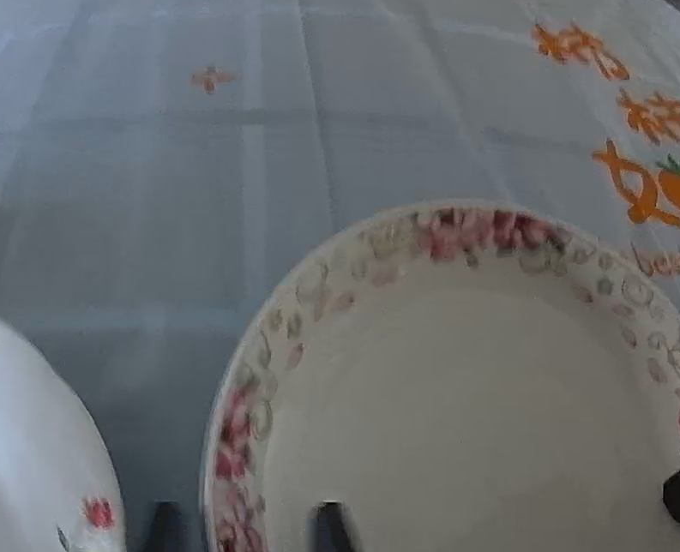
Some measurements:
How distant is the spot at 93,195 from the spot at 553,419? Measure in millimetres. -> About 193 mm.
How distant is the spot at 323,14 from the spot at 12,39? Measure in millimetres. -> About 195 mm.
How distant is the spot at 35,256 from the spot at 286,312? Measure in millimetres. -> About 112 mm.
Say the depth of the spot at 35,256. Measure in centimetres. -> I'd say 18.2 cm.
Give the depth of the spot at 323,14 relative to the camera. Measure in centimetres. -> The depth is 29.5 cm.
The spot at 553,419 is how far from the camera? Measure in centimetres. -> That's 15.8 cm.
